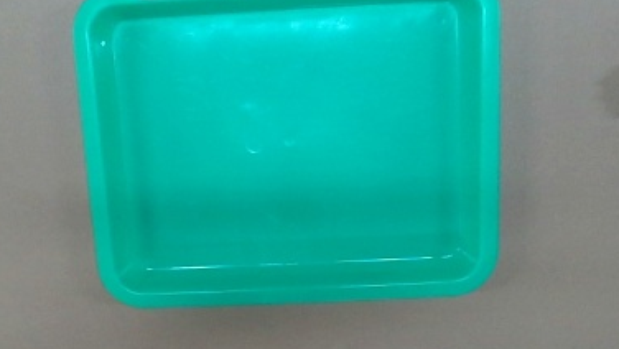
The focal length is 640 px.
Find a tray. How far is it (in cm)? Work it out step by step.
Position in the image: (293, 130)
Edges: (85, 148), (497, 128)
Apparent size = sqrt((497 - 85)**2 + (148 - 128)**2) = 412 px
Real size ~ 33.0 cm
Depth = focal length * real size / apparent size = 640 * 33.0 / 412 = 51.3 cm
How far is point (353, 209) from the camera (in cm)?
54.7
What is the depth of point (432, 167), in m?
0.537
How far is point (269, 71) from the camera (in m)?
0.528
